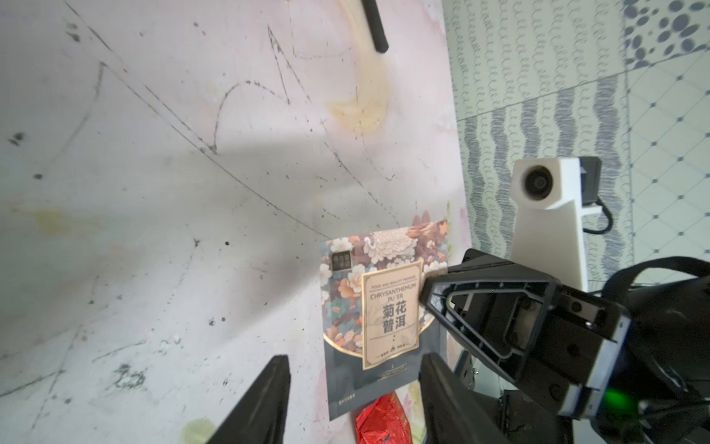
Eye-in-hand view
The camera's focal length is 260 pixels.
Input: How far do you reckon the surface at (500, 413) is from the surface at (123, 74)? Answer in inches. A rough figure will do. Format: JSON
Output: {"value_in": 19}
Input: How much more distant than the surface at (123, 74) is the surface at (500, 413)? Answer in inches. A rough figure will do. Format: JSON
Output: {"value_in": 9}
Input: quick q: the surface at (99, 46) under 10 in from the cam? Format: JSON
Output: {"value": true}
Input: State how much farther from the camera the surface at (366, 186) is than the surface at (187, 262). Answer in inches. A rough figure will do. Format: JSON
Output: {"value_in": 5}
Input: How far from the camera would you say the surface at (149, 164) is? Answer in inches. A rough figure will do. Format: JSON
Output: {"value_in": 5}
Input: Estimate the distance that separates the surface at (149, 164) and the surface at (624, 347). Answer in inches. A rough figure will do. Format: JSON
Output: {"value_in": 13}
